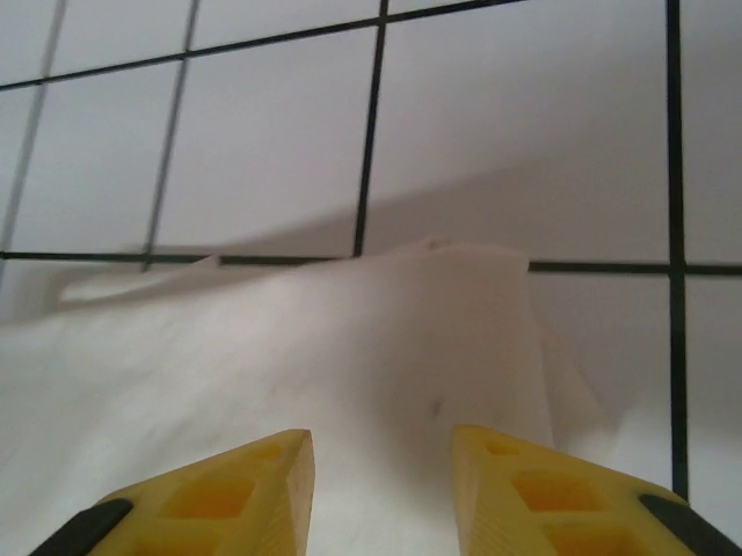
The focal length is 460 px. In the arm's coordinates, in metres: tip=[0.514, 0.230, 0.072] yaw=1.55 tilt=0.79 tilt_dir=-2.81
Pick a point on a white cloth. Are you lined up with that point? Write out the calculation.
White cloth: at (289, 346)
Where the gripper would land if it went straight down: (436, 436)
Error right in the image: about -0.050 m
Error up in the image: about 0.030 m
Image right, in the arm's axes = (cos(yaw), sin(yaw)) = (cos(1.55), sin(1.55)) = (0.021, 1.000)
Image up, in the arm's axes = (-sin(yaw), cos(yaw)) = (-1.000, 0.021)
Move = error right * image right + error up * image up = -0.050 * (0.021, 1.000) + 0.030 * (-1.000, 0.021) = (-0.031, -0.049) m
Goal = tip + move = (0.514, 0.230) + (-0.031, -0.049) = (0.483, 0.181) m
Length of the move = sqrt((-0.031)^2 + (-0.049)^2) = 0.058 m
Lined up (within 0.02 m)? 0.058 >= 0.02, so no
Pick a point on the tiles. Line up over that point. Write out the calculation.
Tiles: at (266, 139)
Where the gripper would land if it went straight down: (436, 436)
Error right in the image: about -0.064 m
Error up in the image: about 0.118 m
Image right, in the arm's axes = (cos(yaw), sin(yaw)) = (cos(1.55), sin(1.55)) = (0.021, 1.000)
Image up, in the arm's axes = (-sin(yaw), cos(yaw)) = (-1.000, 0.021)
Move = error right * image right + error up * image up = -0.064 * (0.021, 1.000) + 0.118 * (-1.000, 0.021) = (-0.119, -0.062) m
Goal = tip + move = (0.514, 0.230) + (-0.119, -0.062) = (0.395, 0.168) m
Length of the move = sqrt((-0.119)^2 + (-0.062)^2) = 0.134 m
Lined up to begin with (within 0.02 m)? 0.134 >= 0.02, so no
